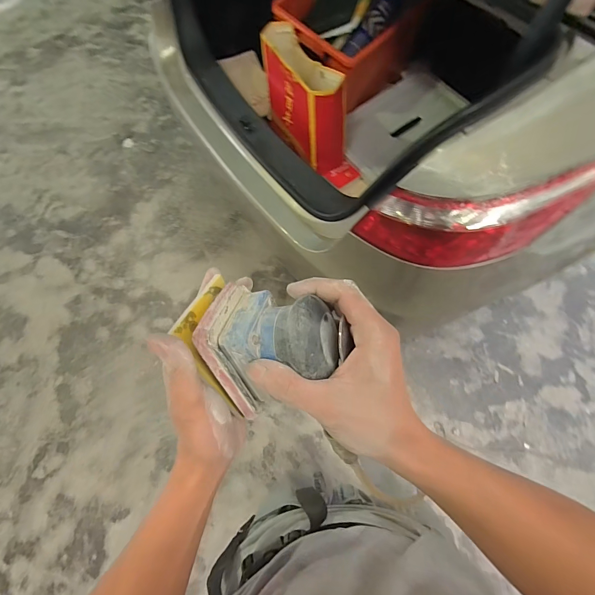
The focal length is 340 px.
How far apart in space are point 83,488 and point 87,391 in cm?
37.6

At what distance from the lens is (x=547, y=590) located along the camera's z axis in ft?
0.830

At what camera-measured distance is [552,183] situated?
0.588 metres

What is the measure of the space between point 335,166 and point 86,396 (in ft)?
4.562

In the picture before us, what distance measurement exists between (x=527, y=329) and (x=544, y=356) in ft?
0.424

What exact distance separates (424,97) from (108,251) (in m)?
1.620

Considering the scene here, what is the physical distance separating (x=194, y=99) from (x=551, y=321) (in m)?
1.711

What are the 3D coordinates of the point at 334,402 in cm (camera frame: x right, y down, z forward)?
(2.5, 7.0, 22.5)

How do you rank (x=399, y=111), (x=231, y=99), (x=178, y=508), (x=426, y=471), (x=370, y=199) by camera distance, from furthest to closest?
(x=399, y=111) → (x=231, y=99) → (x=370, y=199) → (x=178, y=508) → (x=426, y=471)

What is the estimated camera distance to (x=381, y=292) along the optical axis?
948mm

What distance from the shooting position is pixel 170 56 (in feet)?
4.128

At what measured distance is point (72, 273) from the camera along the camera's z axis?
5.647 feet

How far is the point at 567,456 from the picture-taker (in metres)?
1.329

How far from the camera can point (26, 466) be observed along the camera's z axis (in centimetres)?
134.0

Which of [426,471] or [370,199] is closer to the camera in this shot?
[426,471]

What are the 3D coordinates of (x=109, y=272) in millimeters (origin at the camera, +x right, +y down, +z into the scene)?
(-956, -127, 1729)

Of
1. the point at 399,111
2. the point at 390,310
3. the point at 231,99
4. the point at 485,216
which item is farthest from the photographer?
the point at 399,111

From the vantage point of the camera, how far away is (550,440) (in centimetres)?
135.0

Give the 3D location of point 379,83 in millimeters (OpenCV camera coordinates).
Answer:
(316, -829, 1317)

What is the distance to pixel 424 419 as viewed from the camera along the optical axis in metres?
1.399

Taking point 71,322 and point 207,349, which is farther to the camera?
point 71,322

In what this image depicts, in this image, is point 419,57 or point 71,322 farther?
point 71,322

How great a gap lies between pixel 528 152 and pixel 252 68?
1244 millimetres
